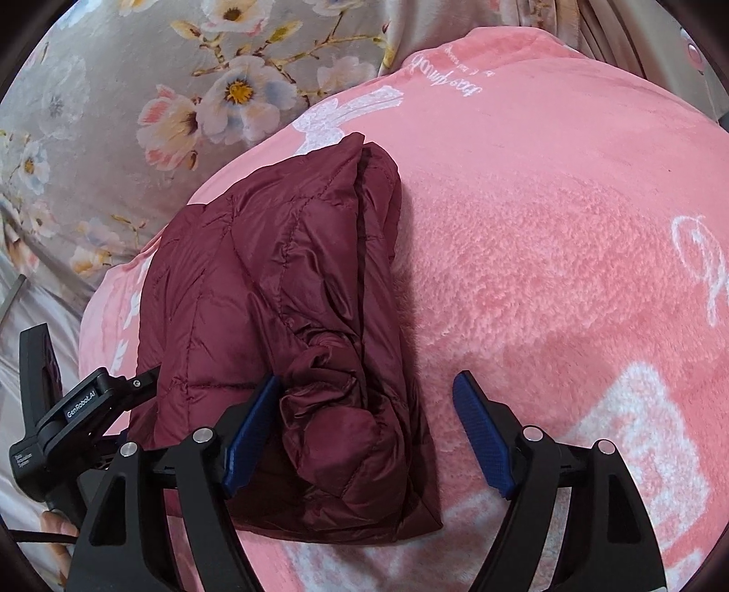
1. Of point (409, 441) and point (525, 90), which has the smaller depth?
Point (409, 441)
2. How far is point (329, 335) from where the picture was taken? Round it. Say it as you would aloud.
Eleven centimetres
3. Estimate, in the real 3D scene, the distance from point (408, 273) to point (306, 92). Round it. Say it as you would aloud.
Fifty-six centimetres
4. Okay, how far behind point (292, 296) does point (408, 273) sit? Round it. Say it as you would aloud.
Five centimetres
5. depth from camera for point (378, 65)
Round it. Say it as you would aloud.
Forty-four centimetres
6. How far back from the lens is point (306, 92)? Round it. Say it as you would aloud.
Forty-seven centimetres
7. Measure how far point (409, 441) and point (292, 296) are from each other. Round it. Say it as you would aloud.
Seven centimetres
